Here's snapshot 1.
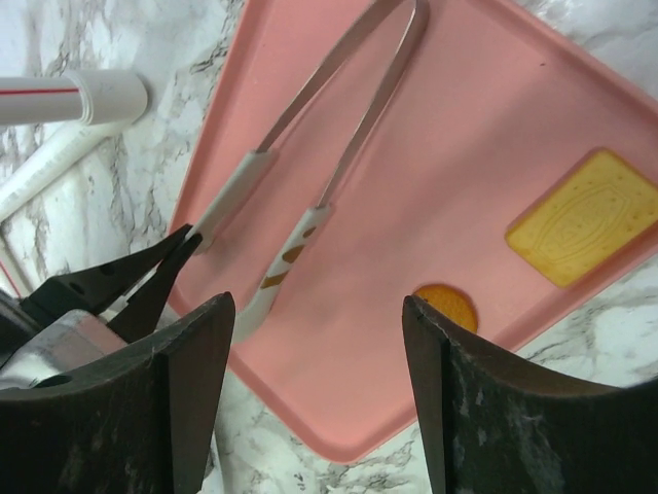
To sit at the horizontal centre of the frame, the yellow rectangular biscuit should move left.
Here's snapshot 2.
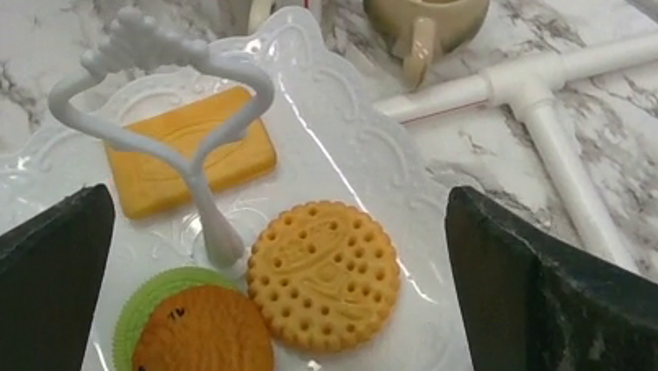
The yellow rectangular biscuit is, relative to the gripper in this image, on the left.
